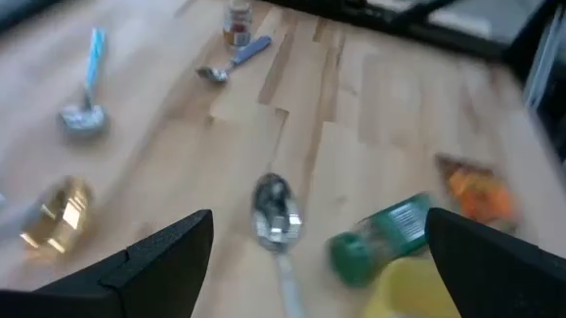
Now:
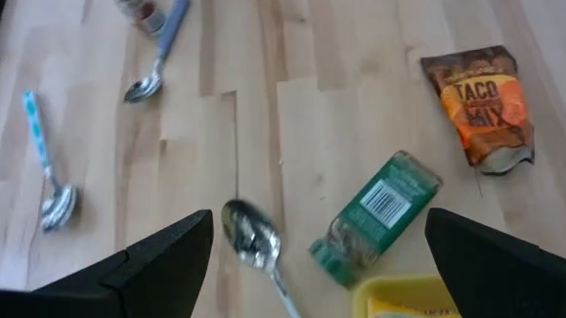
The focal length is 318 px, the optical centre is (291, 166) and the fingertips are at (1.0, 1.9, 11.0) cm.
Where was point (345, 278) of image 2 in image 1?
[361, 273]
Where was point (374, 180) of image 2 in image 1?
[401, 204]
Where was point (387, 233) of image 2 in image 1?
[405, 244]
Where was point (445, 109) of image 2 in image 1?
[452, 188]
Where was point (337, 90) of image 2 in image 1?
[371, 146]
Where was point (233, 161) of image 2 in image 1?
[269, 156]
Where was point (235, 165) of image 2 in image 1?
[270, 159]
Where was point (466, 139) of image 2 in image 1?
[470, 208]
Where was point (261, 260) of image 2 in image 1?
[277, 237]
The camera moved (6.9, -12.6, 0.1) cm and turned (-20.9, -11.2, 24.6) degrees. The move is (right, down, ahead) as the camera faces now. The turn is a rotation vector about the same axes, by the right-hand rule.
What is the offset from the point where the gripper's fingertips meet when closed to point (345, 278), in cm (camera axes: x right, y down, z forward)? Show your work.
Match in image 1: (361, 273)
Lens distortion: small
Corrected for the turn = (361, 273) rotated by (20.9, 11.2, -24.6) degrees = (441, 106)
Disparity in y = 106 − 278 = -172 px
Pixels from centre = 106 − 166 = -60 px
Depth = (focal length × move down − pixels from centre × move ahead) / disparity = (318 × (-12.6) − (-60) × 0.1) / (-172) = (-4006.8 − (-6)) / (-172) = -4000.8 / (-172) = 23.3 cm
Right of the camera = (x − centre x) × depth / focal length = (345 − 291) × 23.3 / 318 = 4.0 cm
Down from the camera = (y − centre y) × depth / focal length = (278 − 166) × 23.3 / 318 = 8.2 cm
From the fingertips = (right, down, depth) − fingertips = (4.0, 8.2, 23.3) − (1.0, 1.9, 11.0) = (3.0, 6.3, 12.3) cm
Would the fingertips close on that exact spot? no
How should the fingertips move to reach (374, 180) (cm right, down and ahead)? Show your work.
Match in image 1: (401, 204)
Lens distortion: small
Corrected for the turn = (401, 204) rotated by (20.9, 11.2, -24.6) degrees = (464, 15)
Disparity in y = 15 − 180 = -165 px
Pixels from centre = 15 − 166 = -151 px
Depth = (focal length × move down − pixels from centre × move ahead) / disparity = (318 × (-12.6) − (-151) × 0.1) / (-165) = (-4006.8 − (-15.1)) / (-165) = -3991.7 / (-165) = 24.2 cm
Right of the camera = (x − centre x) × depth / focal length = (374 − 291) × 24.2 / 318 = 6.3 cm
Down from the camera = (y − centre y) × depth / focal length = (180 − 166) × 24.2 / 318 = 1.1 cm
From the fingertips = (right, down, depth) − fingertips = (6.3, 1.1, 24.2) − (1.0, 1.9, 11.0) = (5.3, -0.8, 13.2) cm
Would the fingertips close on that exact spot? no
